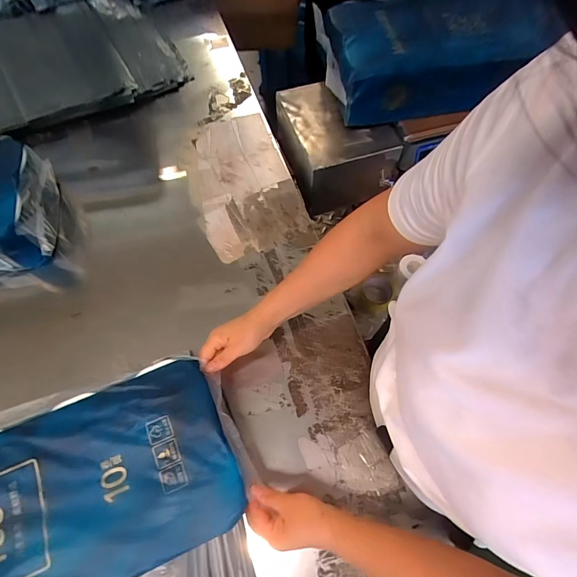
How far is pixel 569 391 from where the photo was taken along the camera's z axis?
0.21 meters

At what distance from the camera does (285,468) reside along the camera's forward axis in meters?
0.53

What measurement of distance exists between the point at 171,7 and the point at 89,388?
105.4cm

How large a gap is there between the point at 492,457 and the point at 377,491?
1.102ft

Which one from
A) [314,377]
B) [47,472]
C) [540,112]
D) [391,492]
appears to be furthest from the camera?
[314,377]

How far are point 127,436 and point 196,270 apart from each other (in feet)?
1.05

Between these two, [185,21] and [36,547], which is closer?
[36,547]

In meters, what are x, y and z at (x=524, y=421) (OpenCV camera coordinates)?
(0.157, 0.088, 0.223)

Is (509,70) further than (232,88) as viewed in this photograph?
No

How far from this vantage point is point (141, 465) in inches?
16.89

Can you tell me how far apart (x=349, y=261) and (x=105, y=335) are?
1.463ft

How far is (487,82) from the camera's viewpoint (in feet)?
2.37

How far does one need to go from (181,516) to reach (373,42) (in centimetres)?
84.6

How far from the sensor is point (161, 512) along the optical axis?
1.322ft

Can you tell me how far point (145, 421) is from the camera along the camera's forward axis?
1.477 ft

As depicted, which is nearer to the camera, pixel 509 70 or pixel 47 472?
pixel 47 472

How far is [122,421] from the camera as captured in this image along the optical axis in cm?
45.0

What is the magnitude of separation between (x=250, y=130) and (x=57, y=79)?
43.8 cm

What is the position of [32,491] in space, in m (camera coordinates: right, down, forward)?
(-0.302, 0.240, 0.418)

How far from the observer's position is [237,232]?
2.363 feet

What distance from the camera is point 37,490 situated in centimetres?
41.8

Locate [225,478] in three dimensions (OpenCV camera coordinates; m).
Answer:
(-0.075, 0.228, 0.414)

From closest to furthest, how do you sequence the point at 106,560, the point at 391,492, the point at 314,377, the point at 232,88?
the point at 106,560, the point at 391,492, the point at 314,377, the point at 232,88
